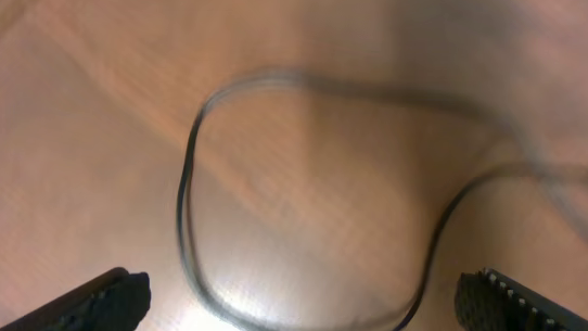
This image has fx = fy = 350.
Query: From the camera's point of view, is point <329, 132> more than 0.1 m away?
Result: yep
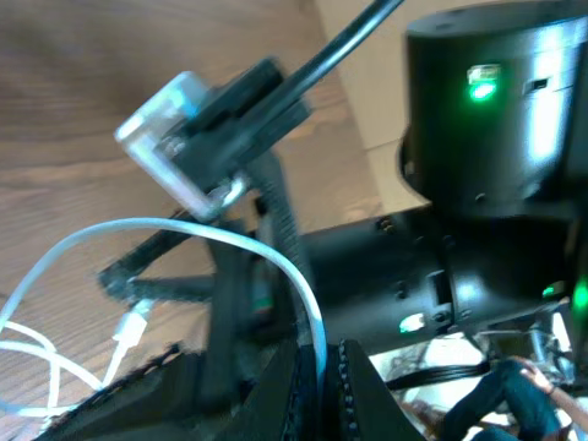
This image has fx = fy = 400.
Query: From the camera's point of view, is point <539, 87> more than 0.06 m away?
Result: yep
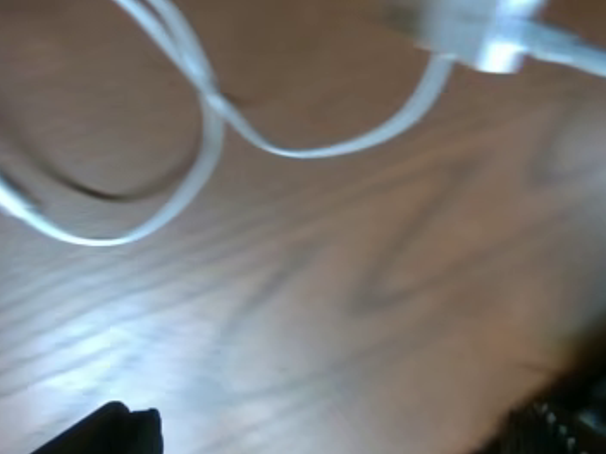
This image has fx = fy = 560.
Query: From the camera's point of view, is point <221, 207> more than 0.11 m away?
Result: yep
